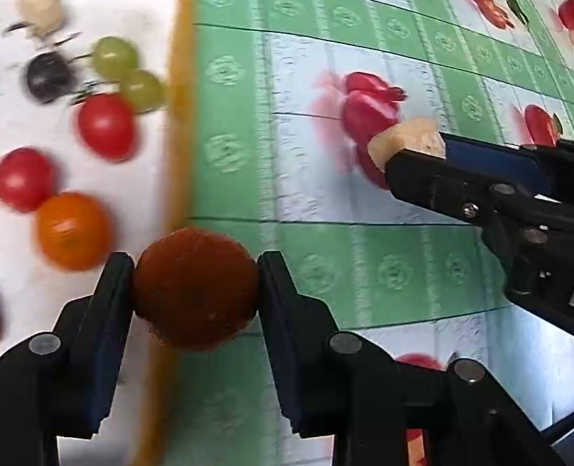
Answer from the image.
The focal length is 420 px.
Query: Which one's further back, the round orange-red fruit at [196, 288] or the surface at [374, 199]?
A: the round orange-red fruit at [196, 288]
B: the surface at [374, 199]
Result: B: the surface at [374, 199]
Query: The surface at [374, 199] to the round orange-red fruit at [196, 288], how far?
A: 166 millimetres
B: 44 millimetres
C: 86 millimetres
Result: A: 166 millimetres
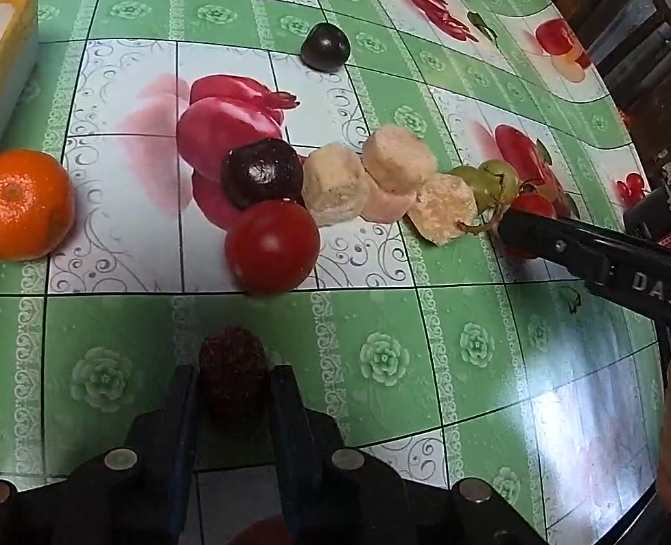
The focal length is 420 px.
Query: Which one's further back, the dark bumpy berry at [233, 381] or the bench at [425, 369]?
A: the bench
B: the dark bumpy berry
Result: A: the bench
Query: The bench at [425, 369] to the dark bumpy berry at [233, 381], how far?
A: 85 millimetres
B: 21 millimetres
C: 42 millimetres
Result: A: 85 millimetres
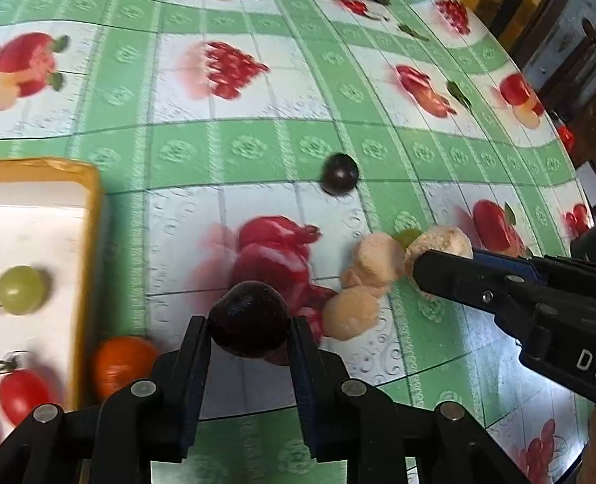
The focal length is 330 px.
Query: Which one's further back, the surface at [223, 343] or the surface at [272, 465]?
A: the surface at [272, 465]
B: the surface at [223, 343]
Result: A: the surface at [272, 465]
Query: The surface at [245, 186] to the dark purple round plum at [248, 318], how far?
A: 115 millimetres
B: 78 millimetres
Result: A: 115 millimetres
